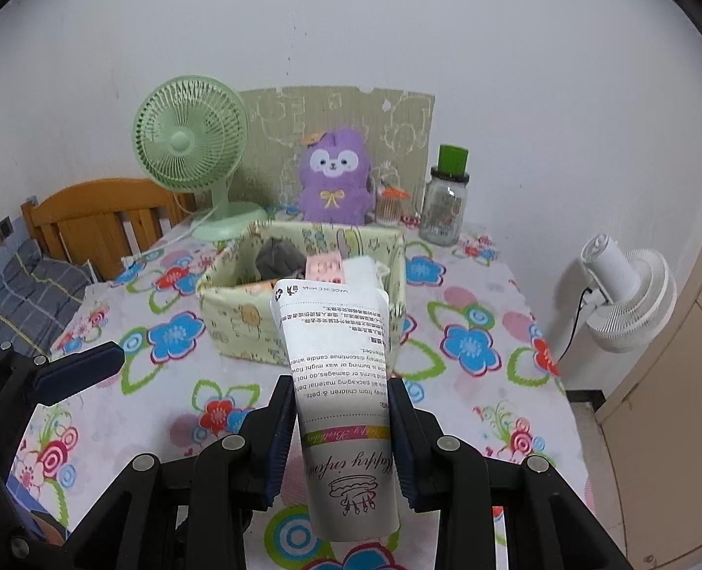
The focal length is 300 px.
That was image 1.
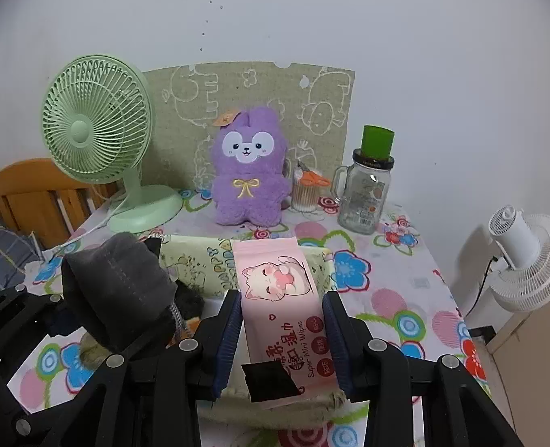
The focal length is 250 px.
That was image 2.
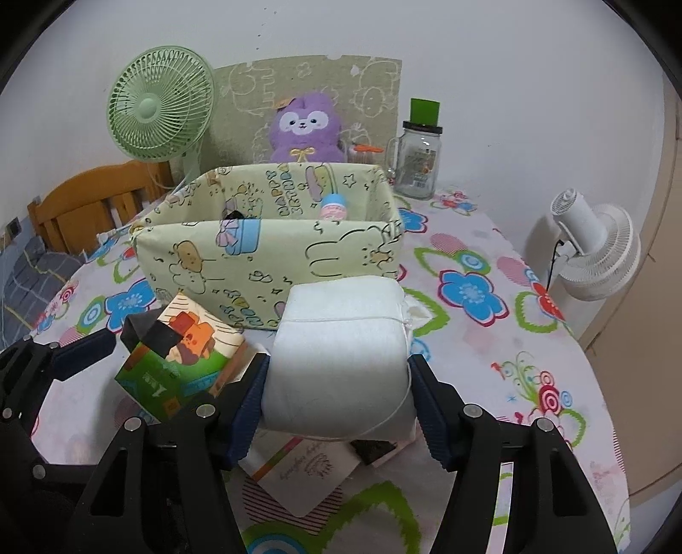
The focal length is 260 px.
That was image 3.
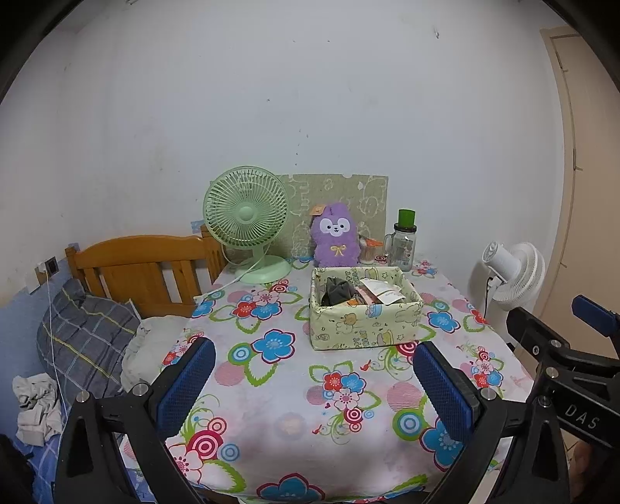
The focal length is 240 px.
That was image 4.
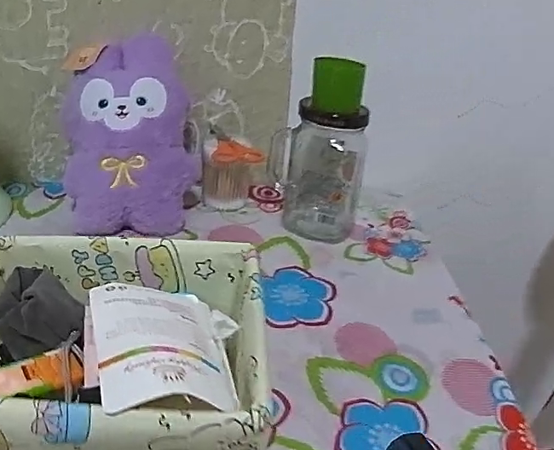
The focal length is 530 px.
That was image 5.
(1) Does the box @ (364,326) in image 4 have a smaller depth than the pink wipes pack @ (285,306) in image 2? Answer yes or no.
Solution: No
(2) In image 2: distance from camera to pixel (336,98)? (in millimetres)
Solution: Approx. 440 millimetres
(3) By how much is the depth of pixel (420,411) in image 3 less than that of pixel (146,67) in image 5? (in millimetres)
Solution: 451 millimetres
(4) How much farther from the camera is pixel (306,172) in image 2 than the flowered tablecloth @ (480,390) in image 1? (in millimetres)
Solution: 163 millimetres
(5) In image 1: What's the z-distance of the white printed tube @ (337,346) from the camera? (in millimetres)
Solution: Approx. 110 millimetres
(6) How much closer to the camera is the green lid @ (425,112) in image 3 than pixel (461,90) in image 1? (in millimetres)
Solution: 151 millimetres
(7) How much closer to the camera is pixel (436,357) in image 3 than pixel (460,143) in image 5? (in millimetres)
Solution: 492 millimetres
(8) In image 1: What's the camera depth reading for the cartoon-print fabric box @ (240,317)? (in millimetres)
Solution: Approx. 264 millimetres
